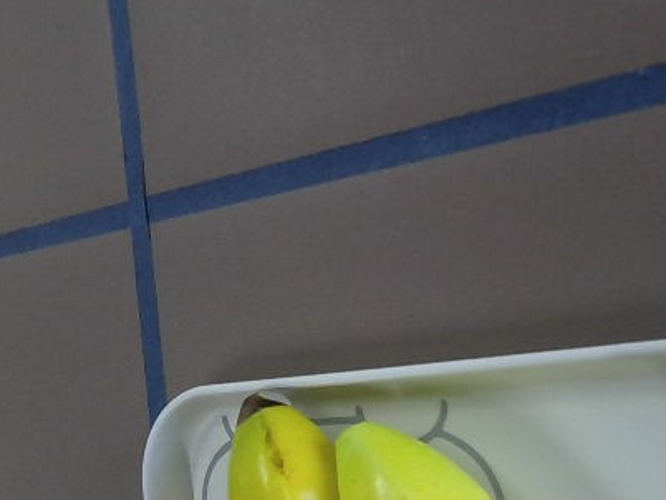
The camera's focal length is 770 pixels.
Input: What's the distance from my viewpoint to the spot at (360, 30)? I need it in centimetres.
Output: I'd estimate 23.6 cm.
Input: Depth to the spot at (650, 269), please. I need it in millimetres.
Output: Estimated at 184 mm.
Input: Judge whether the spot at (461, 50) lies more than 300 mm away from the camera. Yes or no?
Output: no
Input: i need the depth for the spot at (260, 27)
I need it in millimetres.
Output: The spot at (260, 27) sits about 259 mm away.
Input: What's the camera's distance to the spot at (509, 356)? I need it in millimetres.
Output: Estimated at 197 mm.
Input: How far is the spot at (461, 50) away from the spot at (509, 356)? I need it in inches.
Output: Roughly 3.4 in.
